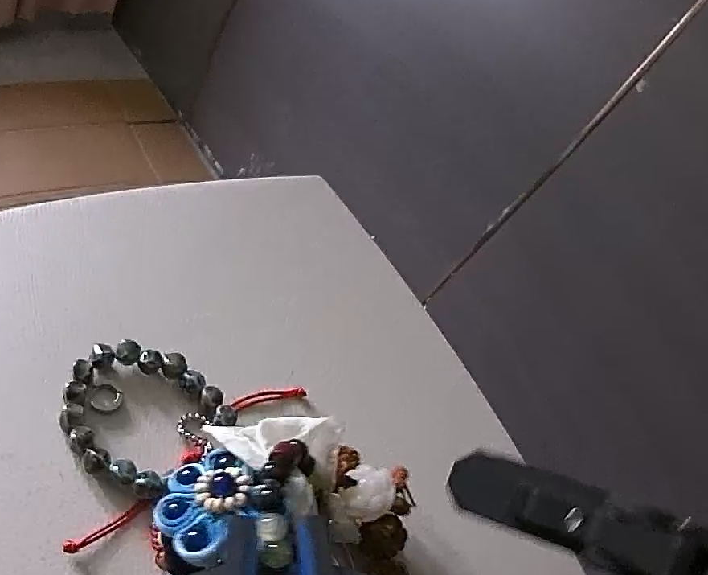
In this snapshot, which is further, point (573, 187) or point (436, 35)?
point (436, 35)

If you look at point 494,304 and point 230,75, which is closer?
point 494,304

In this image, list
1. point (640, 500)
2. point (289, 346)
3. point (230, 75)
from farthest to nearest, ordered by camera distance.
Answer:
point (230, 75)
point (640, 500)
point (289, 346)

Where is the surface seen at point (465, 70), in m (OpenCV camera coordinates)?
(0.154, -0.293, 0.607)

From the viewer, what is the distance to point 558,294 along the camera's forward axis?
0.565 metres

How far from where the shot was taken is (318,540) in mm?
99

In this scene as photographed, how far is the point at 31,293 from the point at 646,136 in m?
0.568

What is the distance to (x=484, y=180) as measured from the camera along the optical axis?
615mm

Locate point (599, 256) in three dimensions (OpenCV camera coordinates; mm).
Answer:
(282, -48, 524)

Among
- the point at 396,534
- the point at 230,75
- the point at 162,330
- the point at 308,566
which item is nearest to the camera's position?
the point at 308,566

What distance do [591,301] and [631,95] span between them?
0.809 feet

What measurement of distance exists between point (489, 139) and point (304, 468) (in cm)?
56.2

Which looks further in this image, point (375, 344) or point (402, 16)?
point (402, 16)

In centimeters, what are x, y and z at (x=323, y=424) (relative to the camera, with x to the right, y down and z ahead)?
(-0.9, 4.1, 14.3)

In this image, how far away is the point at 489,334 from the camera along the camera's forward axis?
0.636m

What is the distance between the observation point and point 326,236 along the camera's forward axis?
283 mm

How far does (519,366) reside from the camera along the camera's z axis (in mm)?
610

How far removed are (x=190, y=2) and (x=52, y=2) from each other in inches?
20.37

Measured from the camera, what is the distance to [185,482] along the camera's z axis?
121mm

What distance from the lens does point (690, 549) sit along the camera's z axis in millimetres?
73

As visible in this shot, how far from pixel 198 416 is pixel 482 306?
52.1 cm

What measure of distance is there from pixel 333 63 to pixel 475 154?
0.299 meters

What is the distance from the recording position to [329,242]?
0.922ft
